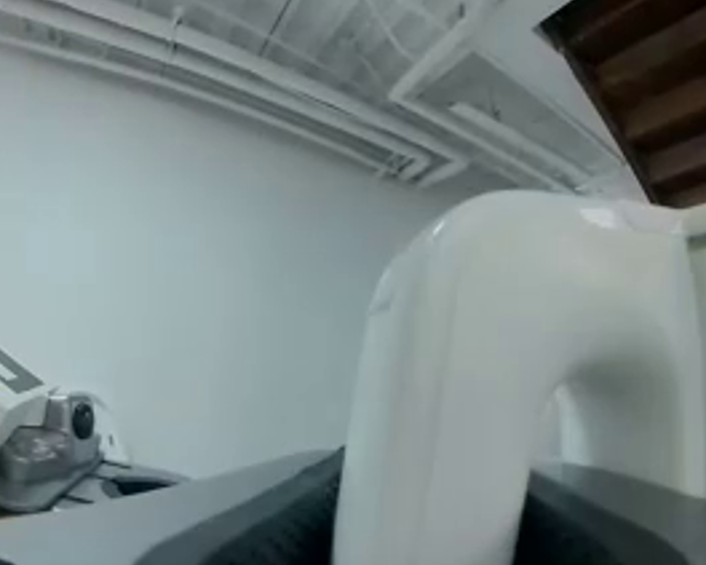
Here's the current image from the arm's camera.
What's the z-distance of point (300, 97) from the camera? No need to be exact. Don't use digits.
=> Two hundred twelve centimetres.
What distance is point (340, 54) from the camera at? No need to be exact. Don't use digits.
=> Two hundred twelve centimetres.
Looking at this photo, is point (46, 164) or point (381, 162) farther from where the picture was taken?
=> Point (381, 162).
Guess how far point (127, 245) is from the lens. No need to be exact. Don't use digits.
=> One hundred ninety centimetres.
